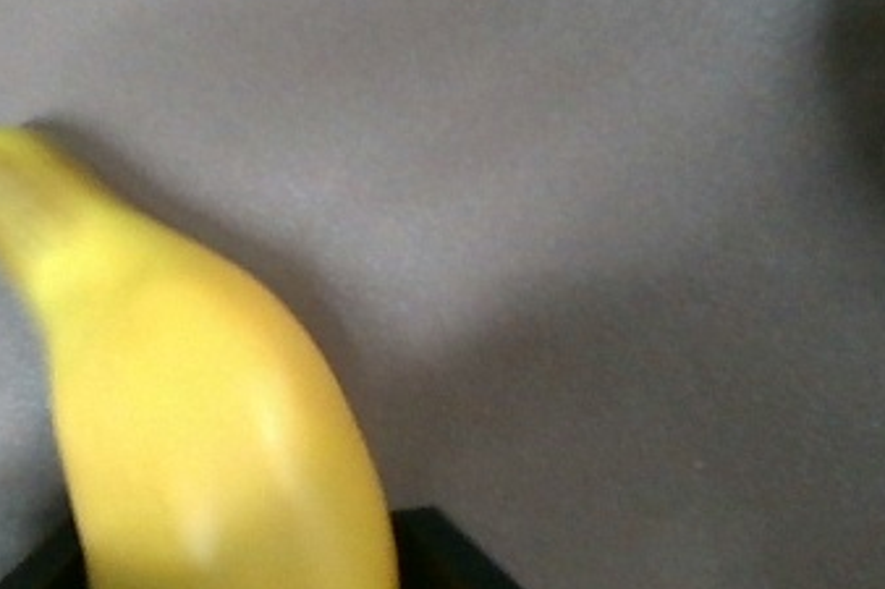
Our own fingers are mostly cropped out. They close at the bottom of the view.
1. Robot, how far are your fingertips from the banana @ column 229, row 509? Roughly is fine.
2 in away.
